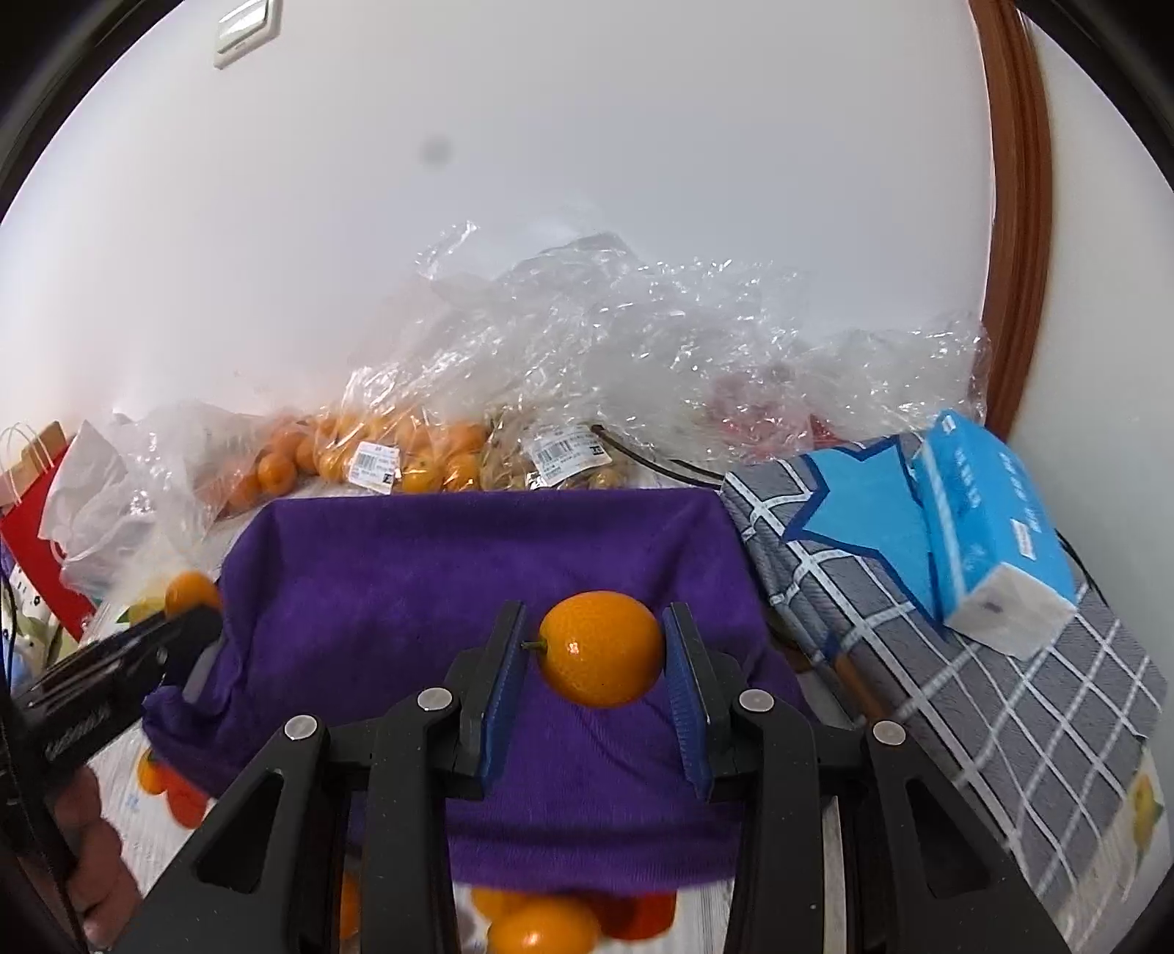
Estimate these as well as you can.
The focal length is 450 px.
Which horizontal direction in the frame leads the blue tissue pack to the big purple terry towel @ <352, 601>?
A: right
B: left
B
Given that the larger orange @ <601, 643> won't move, must the big purple terry towel @ <352, 601> go left or right to reach it?
A: right
B: left
A
The big purple terry towel @ <352, 601> is fixed in place. Closer to the camera or farther from it: which way does the blue tissue pack have to go to reach it?
A: farther
B: closer
A
Destination is the larger orange @ <601, 643>. Moving the blue tissue pack there: closer to the camera or farther from the camera?
A: farther
B: closer
B
Is the width of the larger orange @ <601, 643> too great for fingers that open to 0.02 m?
A: No
B: Yes
B
